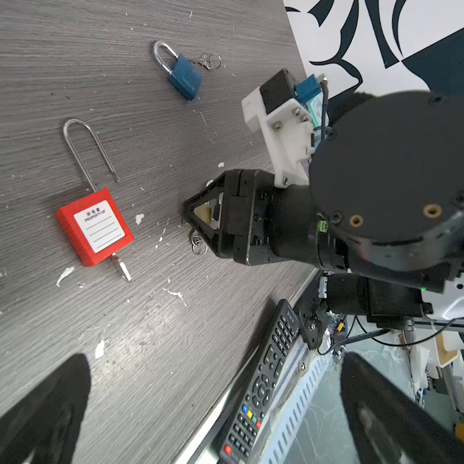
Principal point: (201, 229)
With x right, y down, z forward as the camera axes, give the position of the blue padlock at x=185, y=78 relative to the gripper's fingertips in m.
(-0.029, -0.204, 0.203)
Starting at the gripper's fingertips, how far do you go along each camera axis (x right, y down, z forward) to get to the shackle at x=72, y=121? Answer in m as x, y, z.
(-0.113, -0.127, 0.117)
